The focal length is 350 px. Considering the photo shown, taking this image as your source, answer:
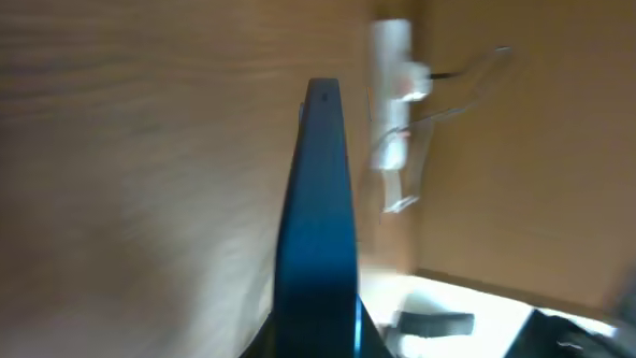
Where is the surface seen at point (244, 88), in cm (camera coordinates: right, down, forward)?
(-4.7, -5.7, 22.3)

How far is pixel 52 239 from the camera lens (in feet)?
0.43

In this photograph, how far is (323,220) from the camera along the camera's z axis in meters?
0.07

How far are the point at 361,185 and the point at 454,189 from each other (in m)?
0.53

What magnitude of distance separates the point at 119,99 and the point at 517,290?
988 millimetres

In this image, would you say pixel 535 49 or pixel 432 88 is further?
pixel 432 88

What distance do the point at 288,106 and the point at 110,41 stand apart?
142 millimetres

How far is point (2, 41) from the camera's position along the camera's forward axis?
114mm

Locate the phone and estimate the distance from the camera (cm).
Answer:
[319,231], 7.2 cm

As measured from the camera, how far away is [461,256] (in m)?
0.93

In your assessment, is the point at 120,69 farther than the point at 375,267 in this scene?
No

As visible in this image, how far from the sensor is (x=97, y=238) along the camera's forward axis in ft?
0.48

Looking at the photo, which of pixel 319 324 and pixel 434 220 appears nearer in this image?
pixel 319 324

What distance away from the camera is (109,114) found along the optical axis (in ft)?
0.48

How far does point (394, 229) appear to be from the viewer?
0.64 metres

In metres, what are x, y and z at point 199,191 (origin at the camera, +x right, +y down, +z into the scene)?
(-0.066, 0.007, 0.197)

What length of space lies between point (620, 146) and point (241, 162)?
80.8cm

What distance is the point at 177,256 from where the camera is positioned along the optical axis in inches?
7.35
